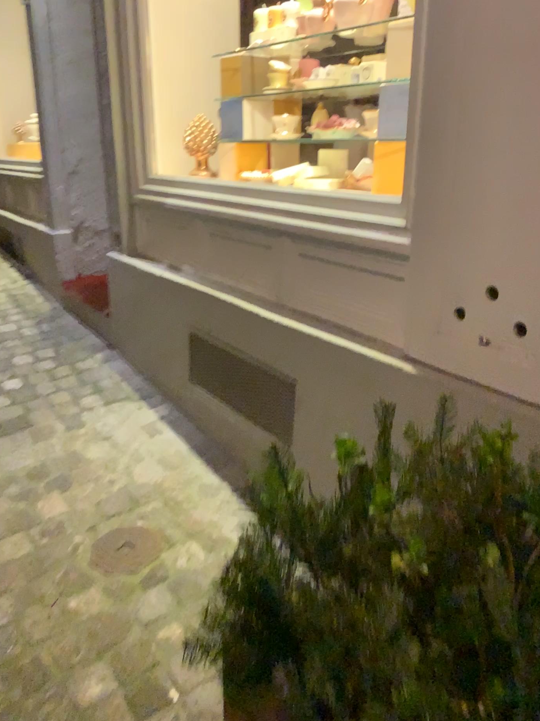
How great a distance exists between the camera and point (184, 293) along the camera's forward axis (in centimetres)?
221

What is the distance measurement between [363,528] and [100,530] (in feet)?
3.73

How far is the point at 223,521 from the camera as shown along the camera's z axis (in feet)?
6.10

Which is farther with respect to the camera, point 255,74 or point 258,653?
point 255,74

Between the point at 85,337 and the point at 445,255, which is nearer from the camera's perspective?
the point at 445,255

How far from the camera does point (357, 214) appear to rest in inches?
61.1

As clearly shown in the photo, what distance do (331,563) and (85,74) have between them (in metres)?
3.15

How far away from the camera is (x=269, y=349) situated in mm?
1857

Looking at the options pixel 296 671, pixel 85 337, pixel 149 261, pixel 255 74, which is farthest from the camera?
pixel 85 337

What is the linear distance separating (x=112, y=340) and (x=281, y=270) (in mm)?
1331

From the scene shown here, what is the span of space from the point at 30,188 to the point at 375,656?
403cm

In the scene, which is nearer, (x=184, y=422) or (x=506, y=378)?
(x=506, y=378)

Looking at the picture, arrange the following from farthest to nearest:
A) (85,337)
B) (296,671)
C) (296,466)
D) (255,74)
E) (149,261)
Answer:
(85,337) → (149,261) → (255,74) → (296,466) → (296,671)

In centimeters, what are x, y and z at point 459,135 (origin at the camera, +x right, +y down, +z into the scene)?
(37, -44, 122)

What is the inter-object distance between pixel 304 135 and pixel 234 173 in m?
0.31

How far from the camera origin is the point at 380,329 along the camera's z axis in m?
1.55

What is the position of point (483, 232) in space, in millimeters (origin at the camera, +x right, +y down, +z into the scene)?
(415, -249, 1209)

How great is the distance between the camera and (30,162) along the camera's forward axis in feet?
13.2

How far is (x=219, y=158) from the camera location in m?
2.43

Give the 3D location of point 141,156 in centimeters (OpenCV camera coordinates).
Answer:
(-52, -83, 252)

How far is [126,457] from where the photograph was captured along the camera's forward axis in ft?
7.08

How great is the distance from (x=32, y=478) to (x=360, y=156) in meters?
1.47

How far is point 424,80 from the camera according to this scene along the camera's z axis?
1.28 m
